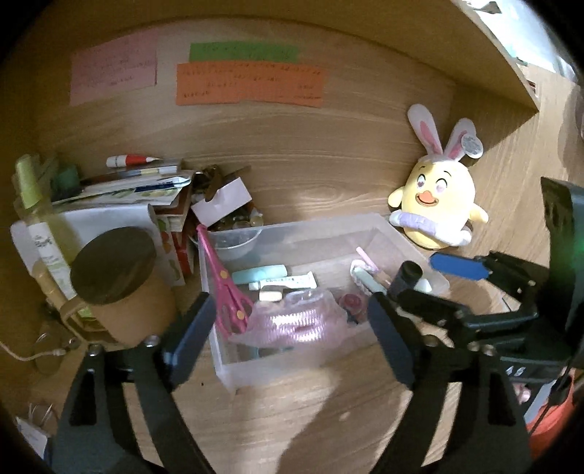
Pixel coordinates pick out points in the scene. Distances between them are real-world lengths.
The estimated distance from the spot at pixel (234, 236) to the spot at pixel (390, 280) is 21.0 cm.
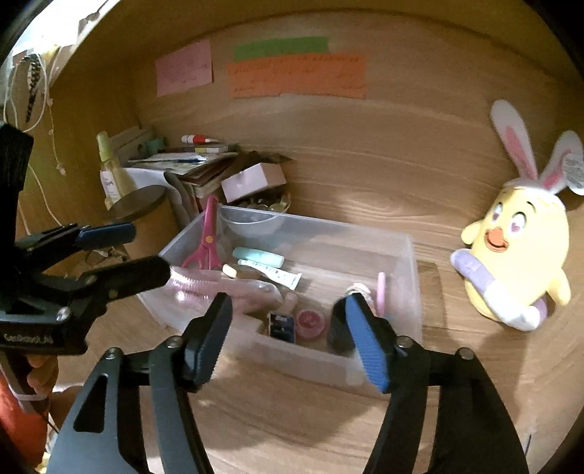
The estimated distance from the spot at pixel (249, 340) to the spot at pixel (442, 335) is 21.6 cm.
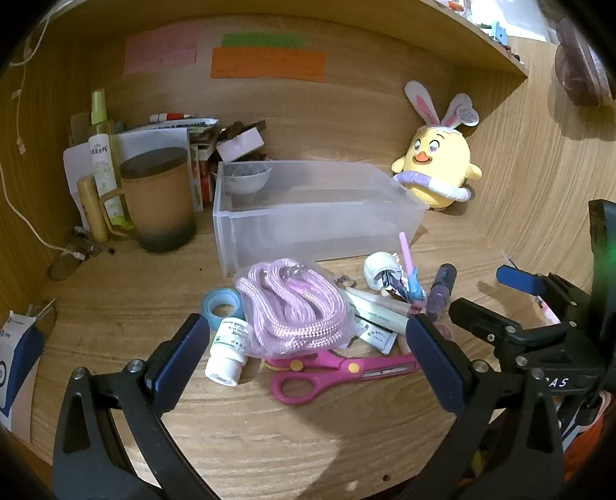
The estimated distance from the spot at pixel (308, 342) to the spot at pixel (434, 70) is 59.5 cm.
